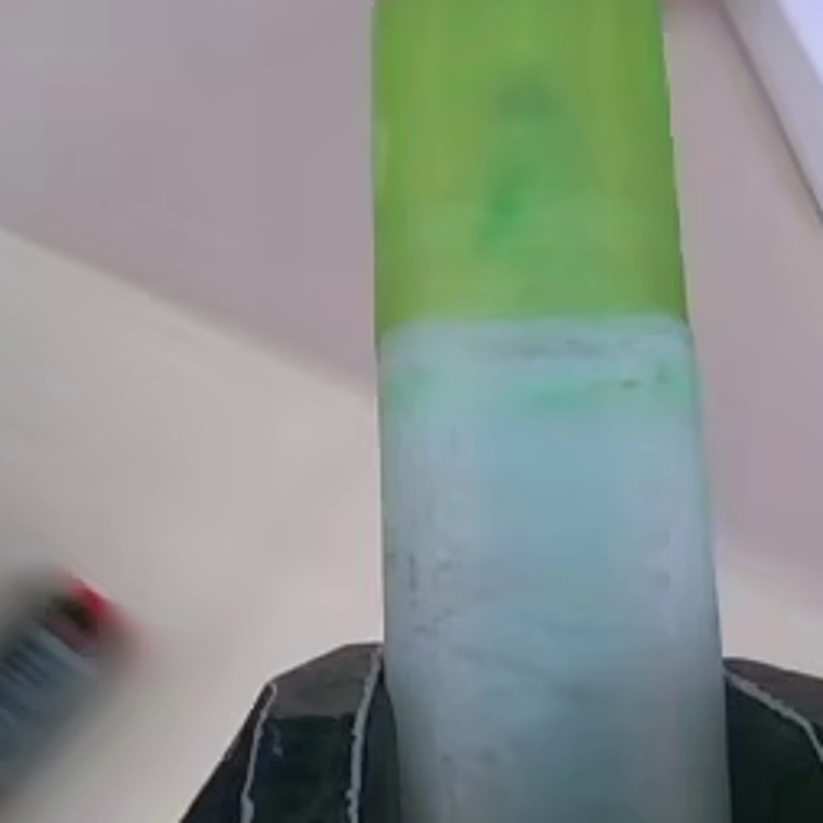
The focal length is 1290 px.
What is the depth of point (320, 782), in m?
0.074
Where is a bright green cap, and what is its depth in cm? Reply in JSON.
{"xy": [522, 112], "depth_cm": 9.7}
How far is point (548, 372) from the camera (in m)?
0.092
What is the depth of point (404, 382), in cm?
9.4
